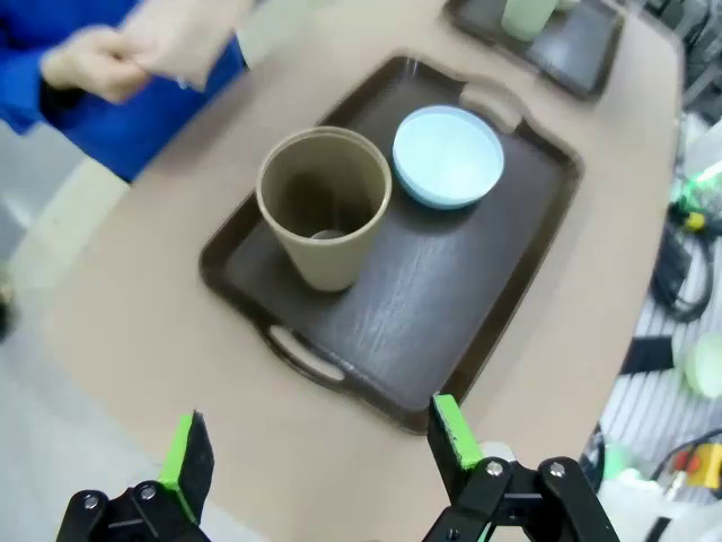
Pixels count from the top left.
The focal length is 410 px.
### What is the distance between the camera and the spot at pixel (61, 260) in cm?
about 129.6 centimetres

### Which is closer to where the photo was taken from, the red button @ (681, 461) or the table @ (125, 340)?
the table

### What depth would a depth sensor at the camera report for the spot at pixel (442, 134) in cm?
about 40.9 centimetres

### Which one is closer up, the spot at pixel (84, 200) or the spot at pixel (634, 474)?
the spot at pixel (634, 474)

